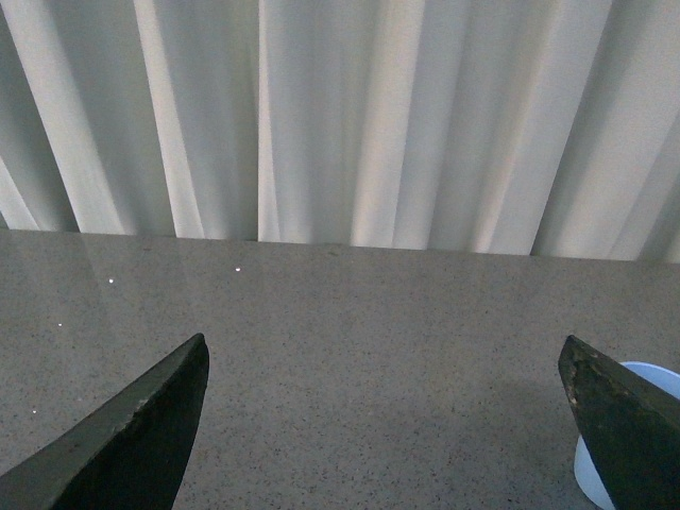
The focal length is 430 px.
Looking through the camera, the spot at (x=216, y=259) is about 0.635 meters away.
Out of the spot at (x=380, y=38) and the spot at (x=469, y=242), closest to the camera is the spot at (x=380, y=38).
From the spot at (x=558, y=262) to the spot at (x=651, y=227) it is 0.146 meters.
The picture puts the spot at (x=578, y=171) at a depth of 0.597 meters.
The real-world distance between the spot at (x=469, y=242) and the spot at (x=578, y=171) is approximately 0.185 meters.
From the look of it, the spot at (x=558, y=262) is 0.650 meters from the camera.
